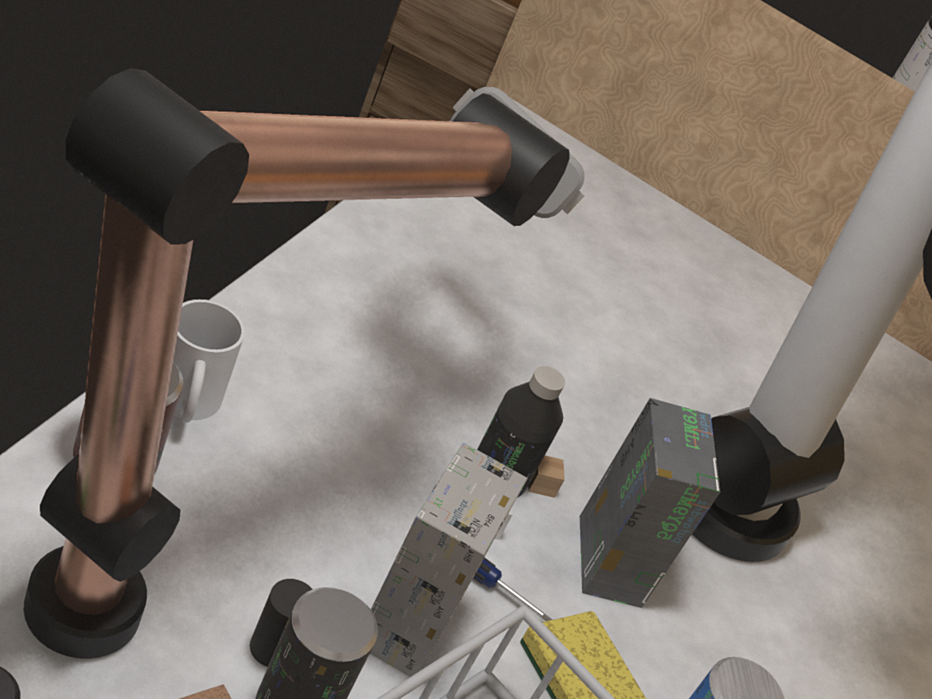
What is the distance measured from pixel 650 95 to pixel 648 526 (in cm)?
71.5

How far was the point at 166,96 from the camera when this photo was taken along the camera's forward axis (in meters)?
0.86

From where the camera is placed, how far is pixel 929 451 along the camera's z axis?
174.7 centimetres

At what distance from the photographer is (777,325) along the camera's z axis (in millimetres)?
1823

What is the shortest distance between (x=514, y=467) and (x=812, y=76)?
0.65 meters

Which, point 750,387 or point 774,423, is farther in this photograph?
point 750,387

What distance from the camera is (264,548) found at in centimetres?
132.9

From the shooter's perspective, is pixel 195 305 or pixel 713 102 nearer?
pixel 195 305

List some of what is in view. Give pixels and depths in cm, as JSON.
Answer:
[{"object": "bottle", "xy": [526, 423], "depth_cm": 140.3}, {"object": "can", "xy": [321, 647], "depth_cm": 112.3}]

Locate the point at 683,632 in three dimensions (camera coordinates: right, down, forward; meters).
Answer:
(0.200, 0.261, 1.423)

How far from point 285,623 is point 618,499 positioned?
0.34 meters

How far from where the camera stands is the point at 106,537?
1.10 metres

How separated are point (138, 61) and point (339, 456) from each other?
1632 millimetres

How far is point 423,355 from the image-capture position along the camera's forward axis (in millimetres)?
1576

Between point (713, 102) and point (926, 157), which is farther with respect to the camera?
point (713, 102)

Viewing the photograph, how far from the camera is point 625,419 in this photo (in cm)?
161.1

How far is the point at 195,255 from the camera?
2.53 m

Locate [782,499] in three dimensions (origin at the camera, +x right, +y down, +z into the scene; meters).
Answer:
(0.300, 0.142, 1.467)
